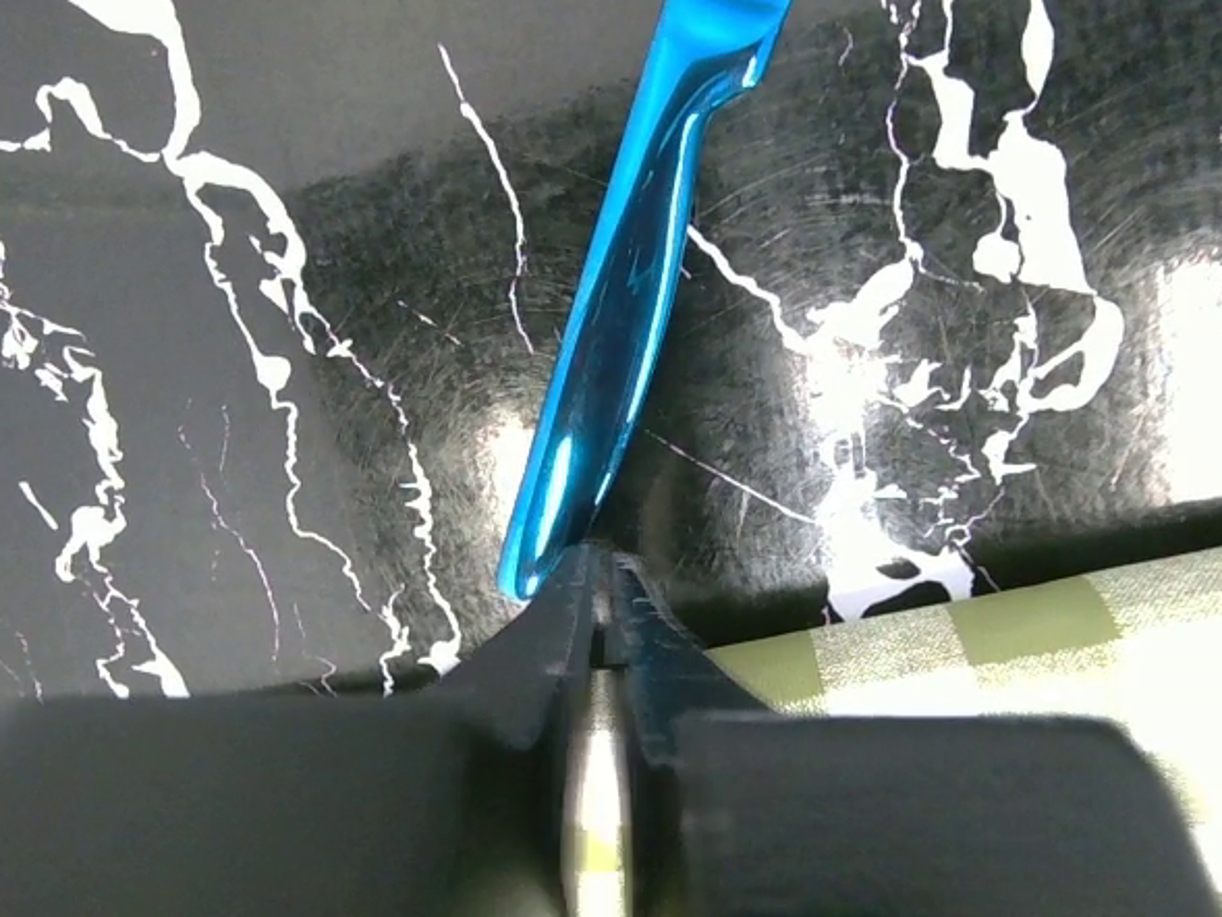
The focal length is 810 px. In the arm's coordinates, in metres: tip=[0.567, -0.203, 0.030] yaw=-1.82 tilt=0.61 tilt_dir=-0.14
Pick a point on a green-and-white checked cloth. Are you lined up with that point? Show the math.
Green-and-white checked cloth: at (1158, 648)
Spot straight below the gripper: (606, 545)
Error right in the picture ≈ 0.094 m
Error up in the picture ≈ -0.006 m
Picture right, in the arm's axes = (cos(yaw), sin(yaw)) = (cos(-1.82), sin(-1.82)) = (-0.247, -0.969)
Picture up, in the arm's axes = (-sin(yaw), cos(yaw)) = (0.969, -0.247)
Move = error right * picture right + error up * picture up = 0.094 * (-0.247, -0.969) + (-0.006) * (0.969, -0.247) = (-0.029, -0.090) m
New position = tip + move = (0.567, -0.203) + (-0.029, -0.090) = (0.538, -0.293) m
Distance to move = sqrt((-0.029)^2 + (-0.090)^2) = 0.095 m
Lined up (within 0.02 m)? 0.095 >= 0.02, so no
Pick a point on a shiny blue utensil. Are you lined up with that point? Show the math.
Shiny blue utensil: at (725, 9)
Spot straight below the gripper: (606, 545)
Error right in the picture ≈ 0.019 m
Error up in the picture ≈ 0.096 m
Picture right, in the arm's axes = (cos(yaw), sin(yaw)) = (cos(-1.82), sin(-1.82)) = (-0.247, -0.969)
Picture up, in the arm's axes = (-sin(yaw), cos(yaw)) = (0.969, -0.247)
Move = error right * picture right + error up * picture up = 0.019 * (-0.247, -0.969) + 0.096 * (0.969, -0.247) = (0.088, -0.042) m
New position = tip + move = (0.567, -0.203) + (0.088, -0.042) = (0.655, -0.245) m
Distance to move = sqrt(0.088^2 + (-0.042)^2) = 0.098 m
Lined up (within 0.02 m)? 0.098 >= 0.02, so no
